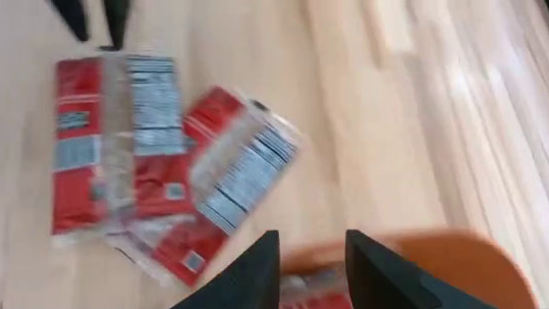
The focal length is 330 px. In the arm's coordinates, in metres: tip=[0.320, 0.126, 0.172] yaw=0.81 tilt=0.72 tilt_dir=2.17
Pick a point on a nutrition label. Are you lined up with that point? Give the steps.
Nutrition label: at (152, 72)
Where the gripper would land if lowered vertically: (259, 279)
Gap right in the picture ≈ -0.109 m
Gap up in the picture ≈ 0.184 m
Picture right, in the arm's axes = (cos(yaw), sin(yaw)) = (cos(0.81), sin(0.81)) = (0.689, 0.724)
Picture up, in the arm's axes = (-sin(yaw), cos(yaw)) = (-0.724, 0.689)
Move = gap right × picture right + gap up × picture up = -0.109 × (0.689, 0.724) + 0.184 × (-0.724, 0.689) = (-0.208, 0.048) m
Goal = tip + move = (0.320, 0.126) + (-0.208, 0.048) = (0.112, 0.174) m
Distance to move = √((-0.208)² + 0.048²) = 0.213 m
Lined up (within 0.02 m)? 0.213 ≥ 0.02, so no
